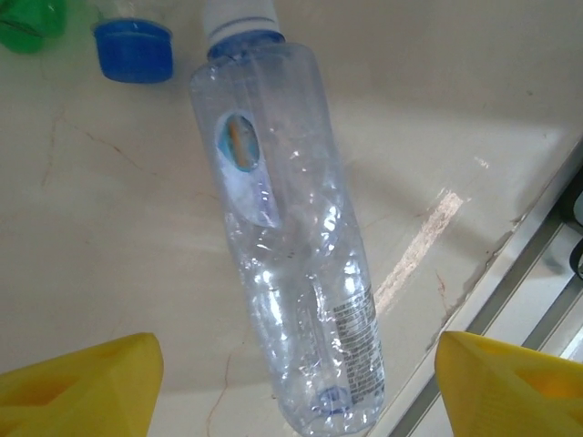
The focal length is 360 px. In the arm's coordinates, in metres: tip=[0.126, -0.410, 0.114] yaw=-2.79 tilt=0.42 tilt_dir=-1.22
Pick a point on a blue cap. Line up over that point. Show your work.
Blue cap: at (134, 47)
Where the gripper would land: (297, 305)
Offset right in the picture ≈ -0.064 m
Offset up in the picture ≈ 0.103 m
Picture right, in the arm's axes = (cos(yaw), sin(yaw)) = (cos(-2.79), sin(-2.79)) = (-0.939, -0.344)
Picture up, in the arm's axes = (-sin(yaw), cos(yaw)) = (0.344, -0.939)
Move = offset right × picture right + offset up × picture up = -0.064 × (-0.939, -0.344) + 0.103 × (0.344, -0.939) = (0.096, -0.075) m
New position = tip + move = (0.126, -0.410) + (0.096, -0.075) = (0.222, -0.485) m
Distance to move = √(0.096² + (-0.075)²) = 0.122 m
Already lined up (within 0.02 m)? 0.122 ≥ 0.02, so no
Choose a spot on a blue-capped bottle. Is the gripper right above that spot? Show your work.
Blue-capped bottle: at (260, 105)
Where the gripper would land: (297, 305)
Offset right in the picture ≈ -0.013 m
Offset up in the picture ≈ 0.077 m
Picture right, in the arm's axes = (cos(yaw), sin(yaw)) = (cos(-2.79), sin(-2.79)) = (-0.939, -0.344)
Picture up, in the arm's axes = (-sin(yaw), cos(yaw)) = (0.344, -0.939)
Move = offset right × picture right + offset up × picture up = -0.013 × (-0.939, -0.344) + 0.077 × (0.344, -0.939) = (0.039, -0.068) m
New position = tip + move = (0.126, -0.410) + (0.039, -0.068) = (0.165, -0.478) m
Distance to move = √(0.039² + (-0.068)²) = 0.078 m
Lined up (within 0.02 m)? 0.078 ≥ 0.02, so no
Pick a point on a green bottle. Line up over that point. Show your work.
Green bottle: at (29, 22)
Where the gripper would land: (297, 305)
Offset right in the picture ≈ -0.111 m
Offset up in the picture ≈ 0.116 m
Picture right, in the arm's axes = (cos(yaw), sin(yaw)) = (cos(-2.79), sin(-2.79)) = (-0.939, -0.344)
Picture up, in the arm's axes = (-sin(yaw), cos(yaw)) = (0.344, -0.939)
Move = offset right × picture right + offset up × picture up = -0.111 × (-0.939, -0.344) + 0.116 × (0.344, -0.939) = (0.144, -0.071) m
New position = tip + move = (0.126, -0.410) + (0.144, -0.071) = (0.270, -0.481) m
Distance to move = √(0.144² + (-0.071)²) = 0.161 m
Already lined up (within 0.02 m)? 0.161 ≥ 0.02, so no
